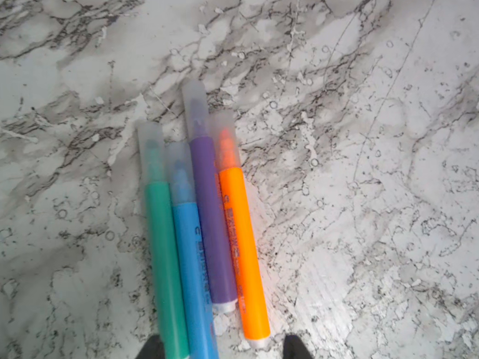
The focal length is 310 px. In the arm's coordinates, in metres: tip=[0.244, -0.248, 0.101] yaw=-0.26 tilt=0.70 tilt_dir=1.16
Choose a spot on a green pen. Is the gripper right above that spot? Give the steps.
Green pen: pixel (159, 208)
Spot straight below the gripper: (202, 304)
Offset right in the image: about -0.026 m
Offset up in the image: about 0.050 m
Image right, in the arm's axes = (cos(yaw), sin(yaw)) = (cos(-0.26), sin(-0.26)) = (0.966, -0.257)
Image up, in the arm's axes = (-sin(yaw), cos(yaw)) = (0.257, 0.966)
Move = offset right * image right + offset up * image up = -0.026 * (0.966, -0.257) + 0.050 * (0.257, 0.966) = (-0.012, 0.055) m
Goal = tip + move = (0.244, -0.248) + (-0.012, 0.055) = (0.232, -0.193) m
Length of the move = sqrt((-0.012)^2 + 0.055^2) = 0.056 m
Lined up (within 0.02 m)? 0.056 >= 0.02, so no
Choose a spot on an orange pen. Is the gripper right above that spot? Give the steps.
Orange pen: pixel (251, 296)
Spot straight below the gripper: (202, 304)
Offset right in the image: about 0.027 m
Offset up in the image: about 0.003 m
Image right, in the arm's axes = (cos(yaw), sin(yaw)) = (cos(-0.26), sin(-0.26)) = (0.966, -0.257)
Image up, in the arm's axes = (-sin(yaw), cos(yaw)) = (0.257, 0.966)
Move = offset right * image right + offset up * image up = 0.027 * (0.966, -0.257) + 0.003 * (0.257, 0.966) = (0.027, -0.004) m
Goal = tip + move = (0.244, -0.248) + (0.027, -0.004) = (0.271, -0.252) m
Length of the move = sqrt(0.027^2 + (-0.004)^2) = 0.027 m
Lined up (within 0.02 m)? 0.027 >= 0.02, so no
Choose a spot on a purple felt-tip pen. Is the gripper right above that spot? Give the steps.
Purple felt-tip pen: pixel (224, 289)
Spot straight below the gripper: (202, 304)
Offset right in the image: about 0.012 m
Offset up in the image: about 0.007 m
Image right, in the arm's axes = (cos(yaw), sin(yaw)) = (cos(-0.26), sin(-0.26)) = (0.966, -0.257)
Image up, in the arm's axes = (-sin(yaw), cos(yaw)) = (0.257, 0.966)
Move = offset right * image right + offset up * image up = 0.012 * (0.966, -0.257) + 0.007 * (0.257, 0.966) = (0.013, 0.004) m
Goal = tip + move = (0.244, -0.248) + (0.013, 0.004) = (0.257, -0.244) m
Length of the move = sqrt(0.013^2 + 0.004^2) = 0.014 m
Lined up (within 0.02 m)? 0.014 < 0.02, so yes
